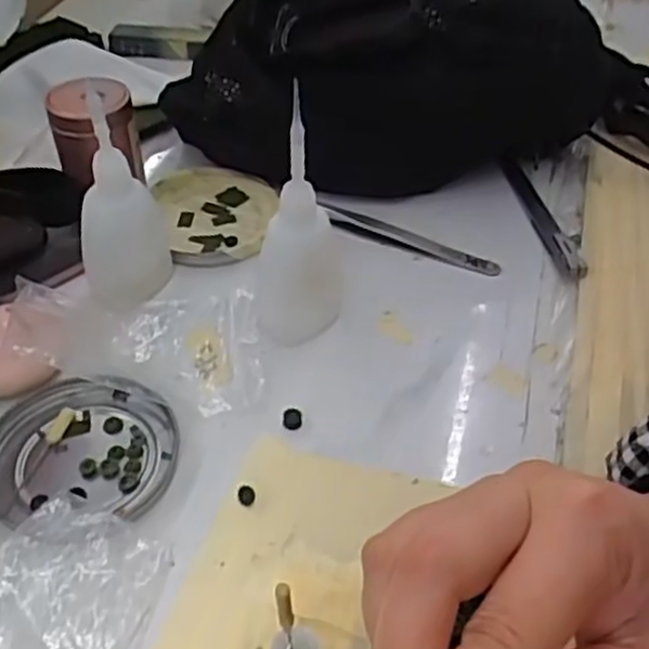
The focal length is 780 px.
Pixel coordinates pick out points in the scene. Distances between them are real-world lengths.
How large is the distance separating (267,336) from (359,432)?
0.229 feet

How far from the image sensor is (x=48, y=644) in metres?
0.272

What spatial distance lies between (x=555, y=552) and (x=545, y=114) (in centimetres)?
33.9

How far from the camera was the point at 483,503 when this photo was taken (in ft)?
0.671

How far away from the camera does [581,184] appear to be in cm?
48.5

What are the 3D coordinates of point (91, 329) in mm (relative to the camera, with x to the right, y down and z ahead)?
(-111, 3, 378)

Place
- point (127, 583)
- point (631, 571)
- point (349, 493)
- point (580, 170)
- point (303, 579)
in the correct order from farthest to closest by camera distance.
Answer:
point (580, 170)
point (349, 493)
point (127, 583)
point (303, 579)
point (631, 571)

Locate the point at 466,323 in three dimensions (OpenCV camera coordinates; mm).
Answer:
(73, -1, 398)

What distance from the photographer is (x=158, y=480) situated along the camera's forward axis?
330 mm

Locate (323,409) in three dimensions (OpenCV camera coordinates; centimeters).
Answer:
(0.0, 3.9, 35.7)

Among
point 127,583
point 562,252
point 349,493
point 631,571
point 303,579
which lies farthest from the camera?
point 562,252

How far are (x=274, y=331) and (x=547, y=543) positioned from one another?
21.4cm

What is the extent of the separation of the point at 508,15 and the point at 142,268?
23.4 centimetres

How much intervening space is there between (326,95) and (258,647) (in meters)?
0.293

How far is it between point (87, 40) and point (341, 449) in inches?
15.24

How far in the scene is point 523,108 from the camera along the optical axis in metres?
0.453

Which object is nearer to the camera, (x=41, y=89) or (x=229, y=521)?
(x=229, y=521)

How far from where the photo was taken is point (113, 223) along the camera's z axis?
373mm

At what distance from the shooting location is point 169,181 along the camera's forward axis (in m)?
0.467

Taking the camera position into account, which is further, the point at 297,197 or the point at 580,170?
the point at 580,170

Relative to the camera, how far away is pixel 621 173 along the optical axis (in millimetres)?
481

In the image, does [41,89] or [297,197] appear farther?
[41,89]

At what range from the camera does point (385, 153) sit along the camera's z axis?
454 mm
